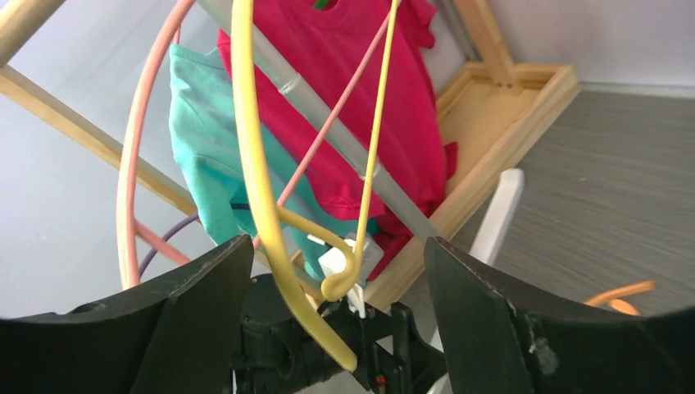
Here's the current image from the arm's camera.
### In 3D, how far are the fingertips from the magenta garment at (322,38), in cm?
34.5 centimetres.

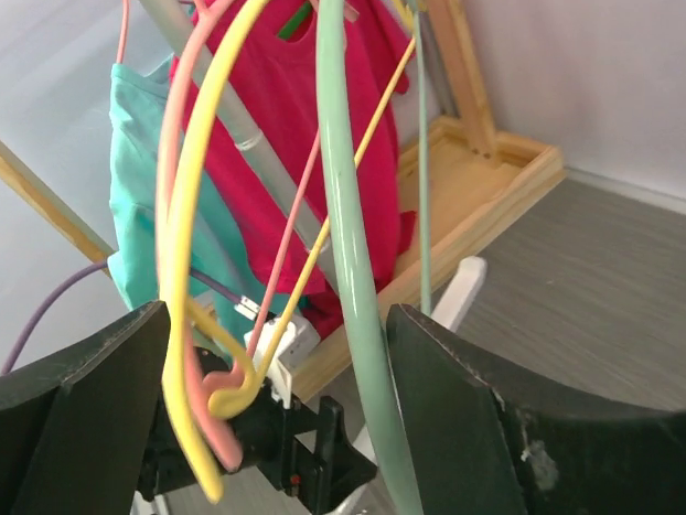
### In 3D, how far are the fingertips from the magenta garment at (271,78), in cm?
37.3 centimetres.

